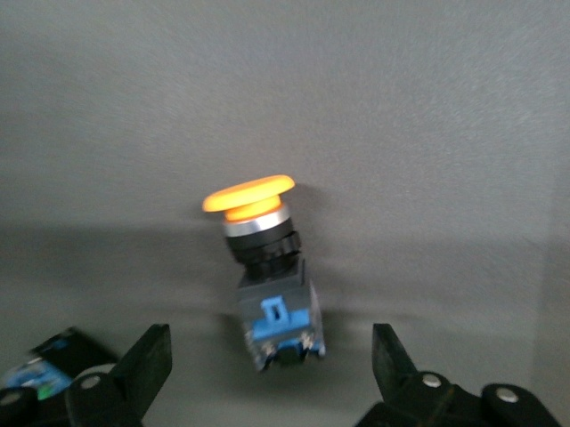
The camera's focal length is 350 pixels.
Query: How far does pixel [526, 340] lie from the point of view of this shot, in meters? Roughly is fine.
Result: about 0.17 m
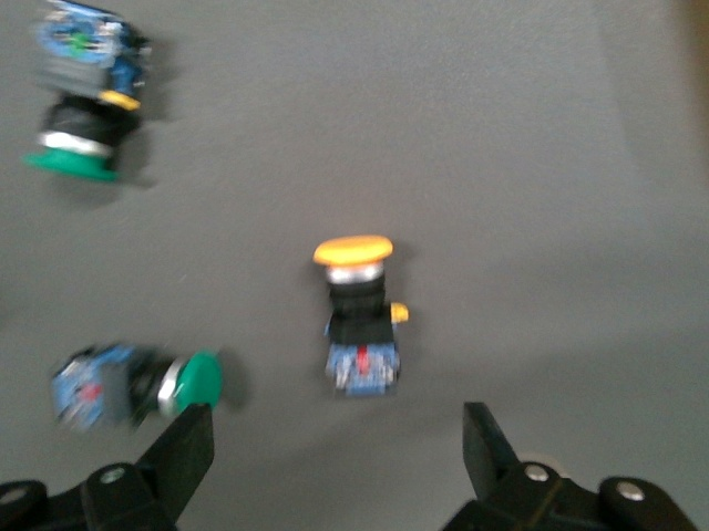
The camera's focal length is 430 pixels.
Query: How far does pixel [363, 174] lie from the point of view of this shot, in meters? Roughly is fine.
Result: about 0.23 m
